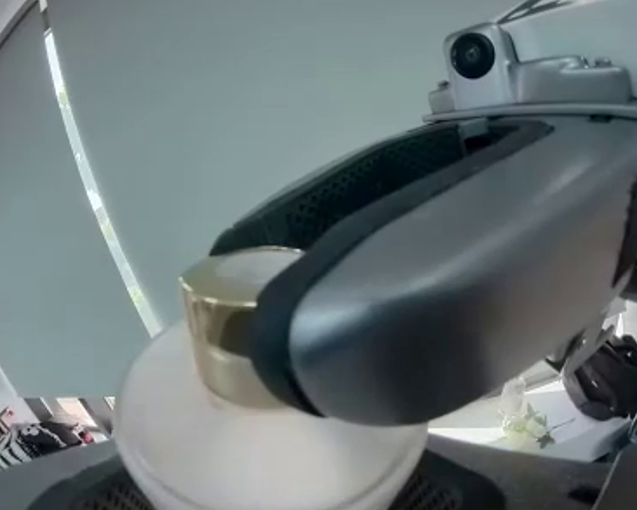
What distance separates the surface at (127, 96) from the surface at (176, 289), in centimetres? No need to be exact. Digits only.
66
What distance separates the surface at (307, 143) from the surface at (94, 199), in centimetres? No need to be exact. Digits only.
73
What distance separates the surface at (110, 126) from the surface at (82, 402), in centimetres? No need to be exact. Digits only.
149
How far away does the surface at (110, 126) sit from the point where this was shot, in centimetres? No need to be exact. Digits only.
67
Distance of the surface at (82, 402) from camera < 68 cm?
No.
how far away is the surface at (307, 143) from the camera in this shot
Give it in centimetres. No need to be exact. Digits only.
70
